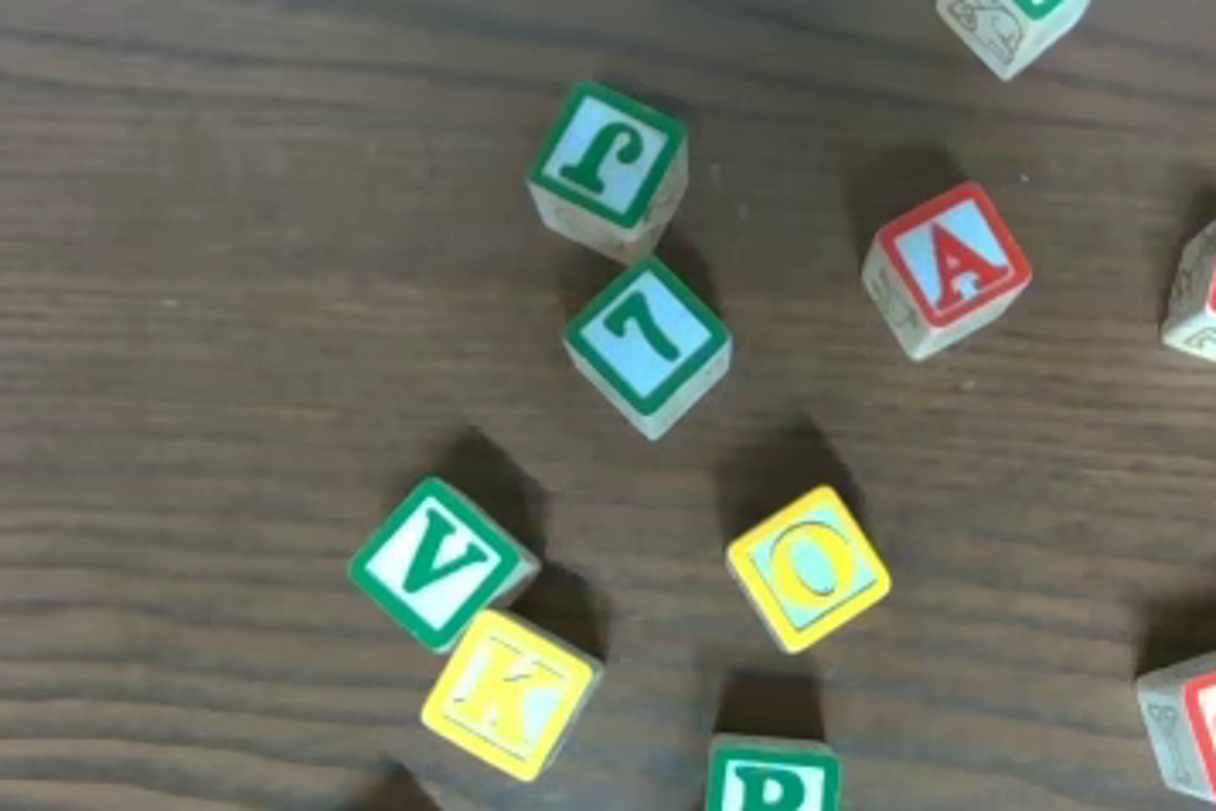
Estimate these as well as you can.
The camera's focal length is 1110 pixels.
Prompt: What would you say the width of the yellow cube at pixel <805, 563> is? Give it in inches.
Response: 1.2

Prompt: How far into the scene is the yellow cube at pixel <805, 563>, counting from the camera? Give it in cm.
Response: 25.9

